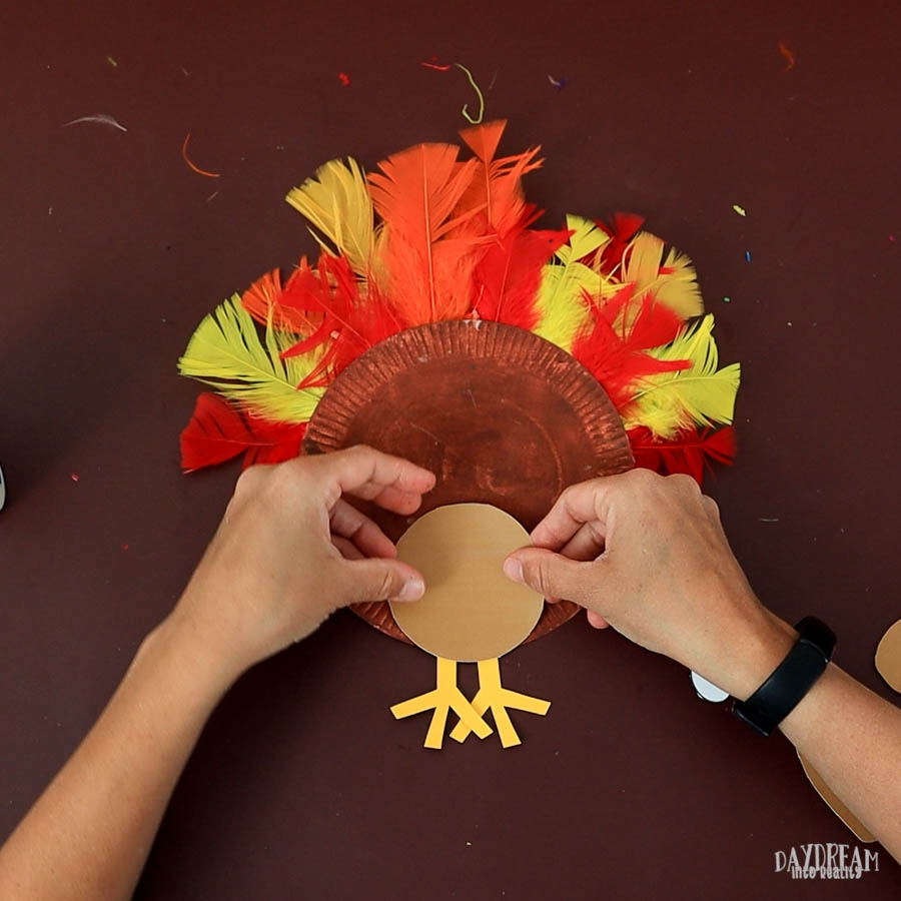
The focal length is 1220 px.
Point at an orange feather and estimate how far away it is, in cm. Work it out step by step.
Position in the image: (426, 232)
Endpoints: (420, 144), (430, 320)
Apparent size = √((430 − 420)² + (320 − 144)²) = 176 px
Actual size ≈ 9.7 cm
Distance = focal length × actual size ÷ apparent size = 1220 × 9.7 ÷ 176 = 67.2 cm
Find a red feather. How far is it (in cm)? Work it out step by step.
Position in the image: (234, 435)
Endpoints: (181, 432), (300, 439)
Apparent size = √((300 − 181)² + (439 − 432)²) = 119 px
Actual size ≈ 6.5 cm
Distance = focal length × actual size ÷ apparent size = 1220 × 6.5 ÷ 119 = 66.6 cm
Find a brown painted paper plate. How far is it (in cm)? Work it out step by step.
Position in the image: (475, 425)
Endpoints: (321, 401), (631, 453)
Apparent size = √((631 − 321)² + (453 − 401)²) = 314 px
Actual size ≈ 17.1 cm
Distance = focal length × actual size ÷ apparent size = 1220 × 17.1 ÷ 314 = 66.4 cm
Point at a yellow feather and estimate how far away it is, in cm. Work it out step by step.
Position in the image: (250, 364)
Endpoints: (197, 327), (315, 407)
Apparent size = √((315 − 197)² + (407 − 327)²) = 143 px
Actual size ≈ 7.8 cm
Distance = focal length × actual size ÷ apparent size = 1220 × 7.8 ÷ 143 = 66.5 cm
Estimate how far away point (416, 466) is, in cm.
65.3
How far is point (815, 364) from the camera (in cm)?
68.5
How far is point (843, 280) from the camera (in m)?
0.69
